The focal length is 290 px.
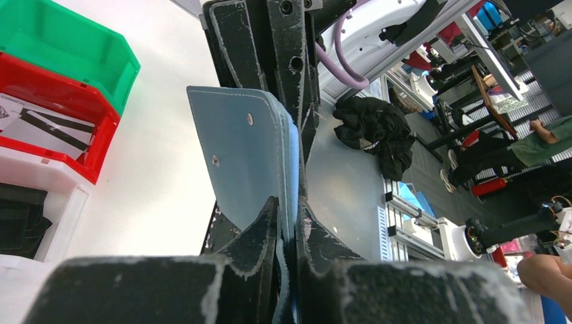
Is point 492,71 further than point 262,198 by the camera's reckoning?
Yes

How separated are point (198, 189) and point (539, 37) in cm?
491.4

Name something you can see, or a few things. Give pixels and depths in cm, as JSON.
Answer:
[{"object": "holder", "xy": [246, 152], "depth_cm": 16.4}, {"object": "white bin", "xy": [57, 202], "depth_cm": 38.2}, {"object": "red bin", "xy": [94, 145], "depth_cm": 40.4}]

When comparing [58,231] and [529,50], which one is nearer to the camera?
[58,231]

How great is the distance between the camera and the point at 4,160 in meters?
0.324

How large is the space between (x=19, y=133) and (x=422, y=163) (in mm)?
3365

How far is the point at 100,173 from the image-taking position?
43.8cm

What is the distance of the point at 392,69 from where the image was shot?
1.366 metres

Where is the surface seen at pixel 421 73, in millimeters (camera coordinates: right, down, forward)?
(652, -441, 1440)

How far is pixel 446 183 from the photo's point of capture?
3.399 meters

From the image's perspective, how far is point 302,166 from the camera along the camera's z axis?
174 millimetres

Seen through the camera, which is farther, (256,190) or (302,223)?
(256,190)

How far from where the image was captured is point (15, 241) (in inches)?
13.46

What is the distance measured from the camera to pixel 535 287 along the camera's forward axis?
0.822 metres

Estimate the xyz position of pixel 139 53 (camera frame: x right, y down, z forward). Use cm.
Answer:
(-29.6, -21.4, 56.9)

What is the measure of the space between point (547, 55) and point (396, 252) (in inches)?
169.46

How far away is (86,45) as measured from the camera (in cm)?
47.0

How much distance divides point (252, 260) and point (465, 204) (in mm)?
4088
